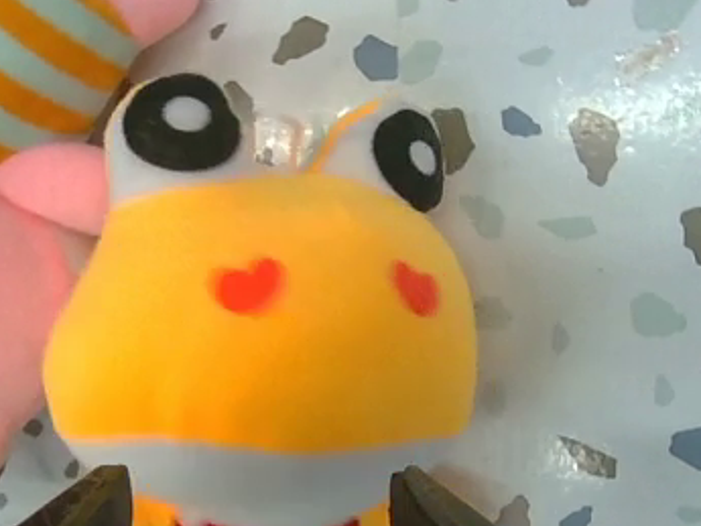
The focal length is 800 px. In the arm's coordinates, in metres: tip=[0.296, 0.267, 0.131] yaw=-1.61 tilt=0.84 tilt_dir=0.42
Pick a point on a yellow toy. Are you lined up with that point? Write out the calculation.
Yellow toy: at (263, 344)
Spot straight below the gripper: (323, 447)
Offset right in the picture: about -0.010 m
Offset up in the picture: about 0.024 m
Picture right, in the arm's axes = (cos(yaw), sin(yaw)) = (cos(-1.61), sin(-1.61)) = (-0.039, -0.999)
Picture up, in the arm's axes = (-sin(yaw), cos(yaw)) = (0.999, -0.039)
Move = offset right * picture right + offset up * picture up = -0.010 * (-0.039, -0.999) + 0.024 * (0.999, -0.039) = (0.024, 0.009) m
New position = tip + move = (0.296, 0.267) + (0.024, 0.009) = (0.320, 0.276) m
Distance to move = sqrt(0.024^2 + 0.009^2) = 0.026 m
Lined up (within 0.02 m)? 0.026 >= 0.02, so no
